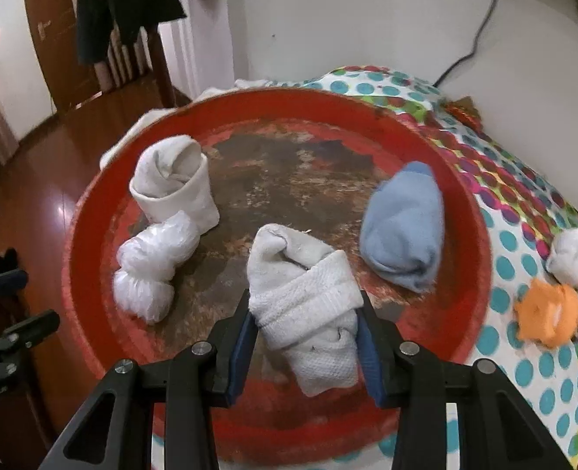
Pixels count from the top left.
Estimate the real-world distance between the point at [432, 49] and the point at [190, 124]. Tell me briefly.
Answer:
I'd say 0.365 meters.
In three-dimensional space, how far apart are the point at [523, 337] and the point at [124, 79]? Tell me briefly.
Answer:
Just about 2.761 meters.
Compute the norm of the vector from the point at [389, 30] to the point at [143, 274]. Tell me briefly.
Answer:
They're about 0.480 meters apart.
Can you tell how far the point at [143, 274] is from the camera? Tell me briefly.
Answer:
Approximately 0.147 meters.
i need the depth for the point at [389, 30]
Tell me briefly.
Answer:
The depth is 0.328 meters.
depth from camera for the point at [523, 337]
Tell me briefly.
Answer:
Depth: 0.130 meters.
